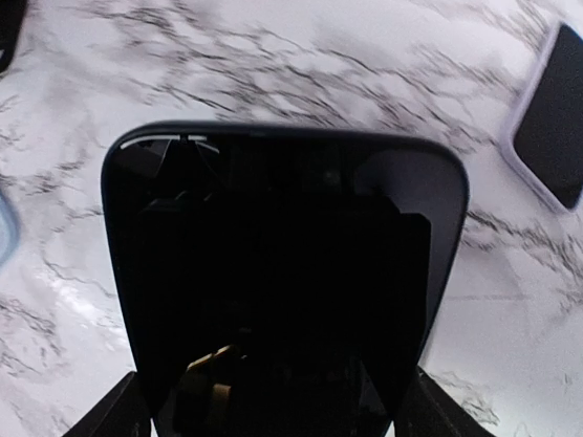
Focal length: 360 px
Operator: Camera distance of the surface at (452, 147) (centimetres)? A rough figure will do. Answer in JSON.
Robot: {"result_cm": 20}
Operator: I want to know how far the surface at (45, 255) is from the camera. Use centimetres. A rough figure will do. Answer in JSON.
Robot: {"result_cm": 18}
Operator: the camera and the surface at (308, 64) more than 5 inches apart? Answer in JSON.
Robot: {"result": true}
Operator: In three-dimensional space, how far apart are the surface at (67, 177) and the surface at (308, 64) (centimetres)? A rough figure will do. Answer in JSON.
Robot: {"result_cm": 15}
